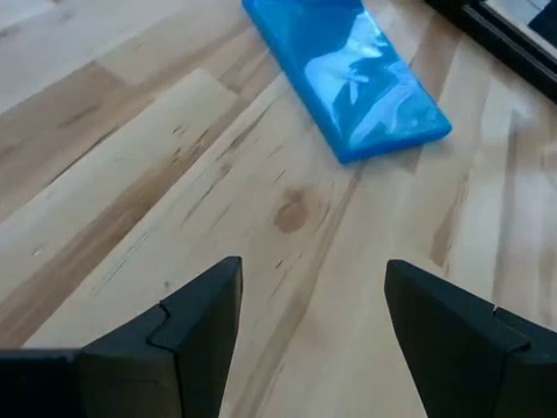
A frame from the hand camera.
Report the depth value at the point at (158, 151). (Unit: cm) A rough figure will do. Around 22 cm.
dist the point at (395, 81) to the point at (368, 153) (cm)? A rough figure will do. 10 cm or so.
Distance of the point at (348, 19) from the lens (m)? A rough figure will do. Approximately 0.36 m.
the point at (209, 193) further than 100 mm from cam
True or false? True
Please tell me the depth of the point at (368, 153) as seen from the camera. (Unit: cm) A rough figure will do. 28 cm, roughly.
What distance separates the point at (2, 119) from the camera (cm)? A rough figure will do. Close to 19 cm.
